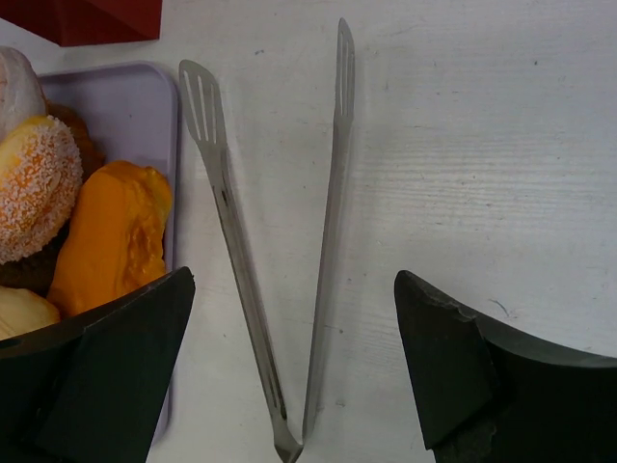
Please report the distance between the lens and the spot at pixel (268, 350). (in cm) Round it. 27 cm
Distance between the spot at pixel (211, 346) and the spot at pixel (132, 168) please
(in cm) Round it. 14 cm
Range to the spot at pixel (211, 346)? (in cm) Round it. 29 cm
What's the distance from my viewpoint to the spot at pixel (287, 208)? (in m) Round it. 0.26 m
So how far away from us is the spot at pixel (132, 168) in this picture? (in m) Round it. 0.26 m
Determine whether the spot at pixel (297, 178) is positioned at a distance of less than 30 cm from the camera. yes
